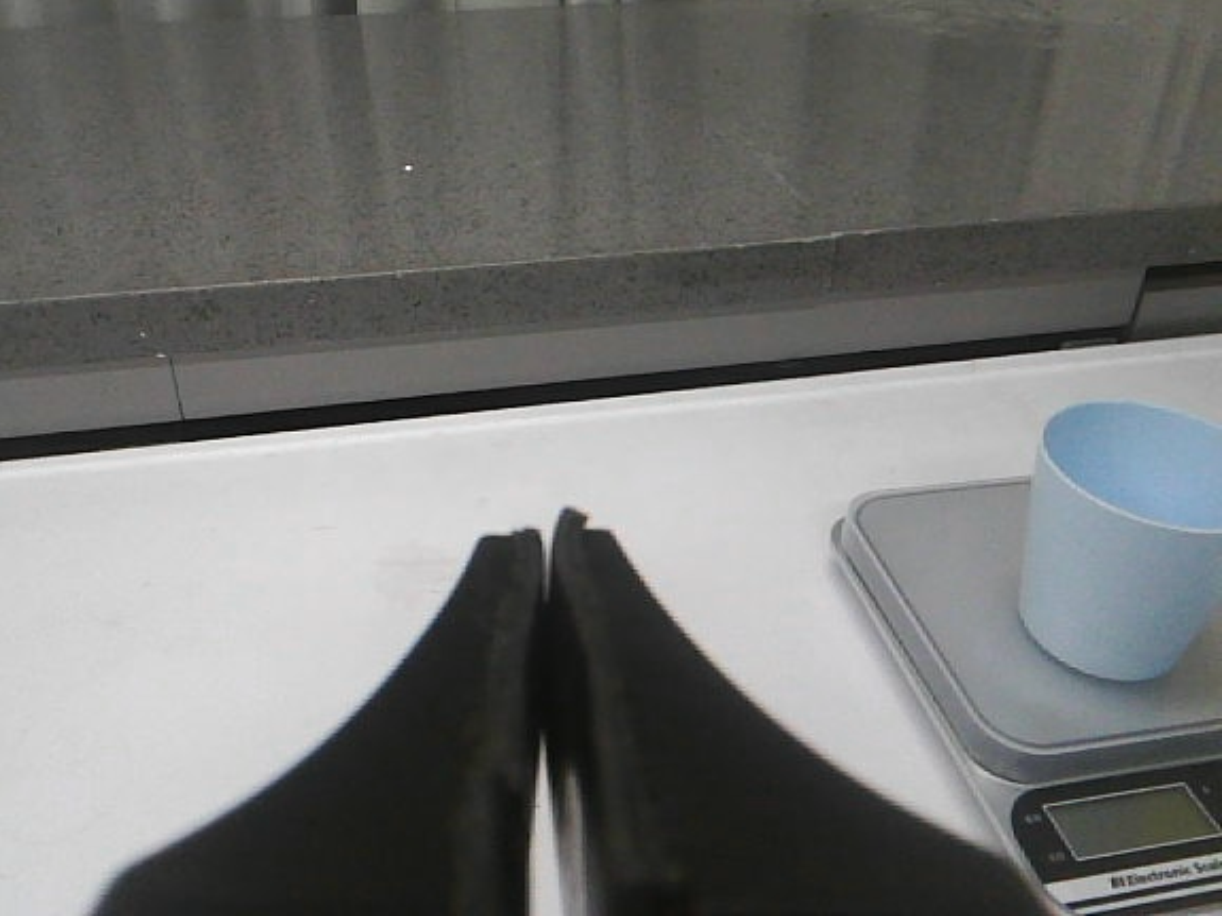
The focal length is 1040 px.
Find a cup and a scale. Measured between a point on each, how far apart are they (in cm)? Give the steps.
Cup: pixel (1121, 587), depth: about 37.0 cm
Scale: pixel (1097, 772), depth: about 37.4 cm
Difference across the image: about 6.7 cm
Depth difference = 37.4 - 37.0 = 0.4 cm
Total distance = sqrt(difference across the image^2 + depth difference^2) = sqrt(6.7^2 + 0.4^2) = 6.7 cm
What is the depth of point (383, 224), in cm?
61.6
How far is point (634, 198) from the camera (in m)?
0.650
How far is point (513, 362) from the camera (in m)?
0.611
